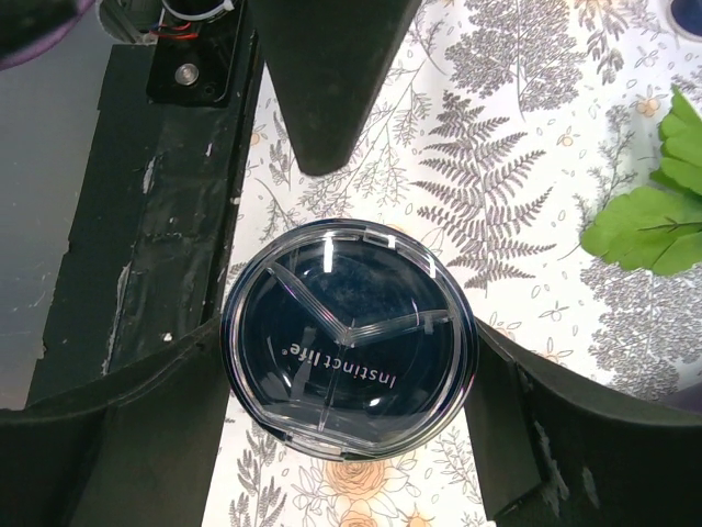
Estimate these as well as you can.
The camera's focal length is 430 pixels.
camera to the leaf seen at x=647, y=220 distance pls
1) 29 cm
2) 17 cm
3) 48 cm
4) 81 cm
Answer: 1
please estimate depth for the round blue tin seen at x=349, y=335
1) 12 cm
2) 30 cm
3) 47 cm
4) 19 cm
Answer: 1
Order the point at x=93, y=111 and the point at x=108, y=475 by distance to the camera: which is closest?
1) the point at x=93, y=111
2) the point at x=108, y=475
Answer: 2
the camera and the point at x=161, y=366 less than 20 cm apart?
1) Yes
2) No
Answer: 1
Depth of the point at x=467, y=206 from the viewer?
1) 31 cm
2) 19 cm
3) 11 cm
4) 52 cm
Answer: 1
